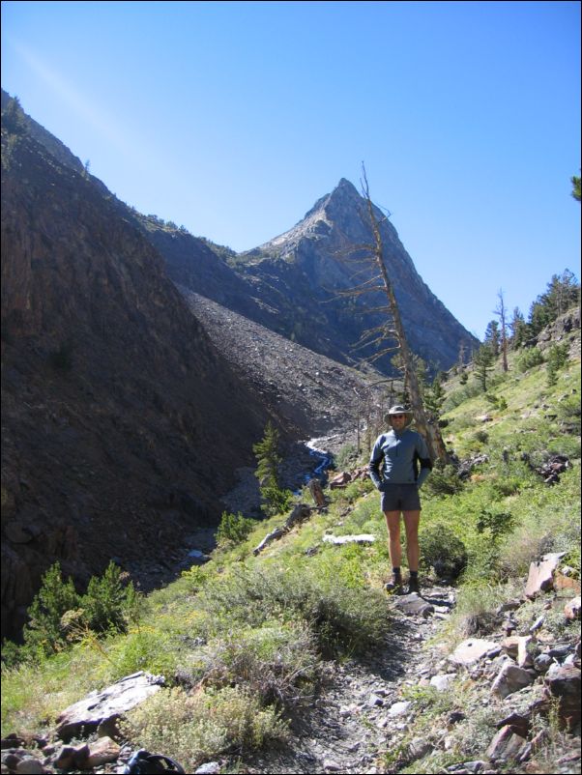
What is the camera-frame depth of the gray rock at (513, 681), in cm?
332.8
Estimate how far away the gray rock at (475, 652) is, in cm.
398.2
